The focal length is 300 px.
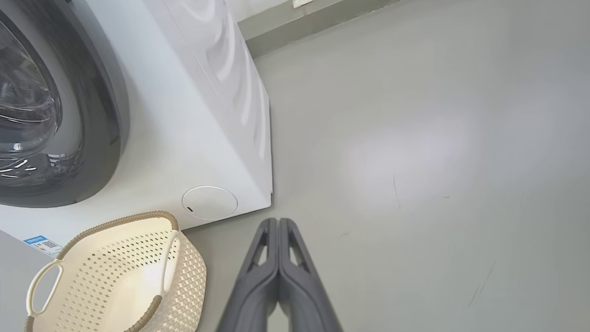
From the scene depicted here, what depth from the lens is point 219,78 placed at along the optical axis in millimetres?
463

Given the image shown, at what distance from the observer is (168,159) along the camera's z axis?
0.446 metres

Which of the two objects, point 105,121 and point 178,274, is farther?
point 178,274

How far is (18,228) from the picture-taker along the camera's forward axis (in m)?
0.537

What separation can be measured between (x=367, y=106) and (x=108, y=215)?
0.599 meters

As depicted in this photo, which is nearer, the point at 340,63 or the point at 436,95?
the point at 436,95

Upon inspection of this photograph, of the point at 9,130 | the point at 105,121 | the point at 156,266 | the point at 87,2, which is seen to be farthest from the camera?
the point at 156,266

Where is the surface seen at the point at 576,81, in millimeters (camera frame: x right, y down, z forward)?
(502, -151, 548)

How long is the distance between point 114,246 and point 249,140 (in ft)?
1.116

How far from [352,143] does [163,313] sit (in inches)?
18.28

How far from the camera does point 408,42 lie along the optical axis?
0.813m

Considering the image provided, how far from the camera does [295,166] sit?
63.8 cm

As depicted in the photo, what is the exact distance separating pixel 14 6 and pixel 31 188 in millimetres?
295

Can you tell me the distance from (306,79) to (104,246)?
2.185 ft

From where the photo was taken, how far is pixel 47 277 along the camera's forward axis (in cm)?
47.2

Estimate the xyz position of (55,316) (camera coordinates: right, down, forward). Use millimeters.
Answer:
(-415, 262, 449)

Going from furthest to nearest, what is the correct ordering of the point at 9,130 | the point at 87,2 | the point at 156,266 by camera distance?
1. the point at 156,266
2. the point at 9,130
3. the point at 87,2

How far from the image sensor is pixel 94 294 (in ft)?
1.723

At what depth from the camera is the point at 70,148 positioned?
0.375 metres

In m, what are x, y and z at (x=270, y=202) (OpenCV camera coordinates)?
(-0.047, 0.069, 0.557)

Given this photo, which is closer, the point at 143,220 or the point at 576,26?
the point at 143,220

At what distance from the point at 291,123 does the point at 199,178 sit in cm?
32.8

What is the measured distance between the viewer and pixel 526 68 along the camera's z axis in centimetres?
61.0
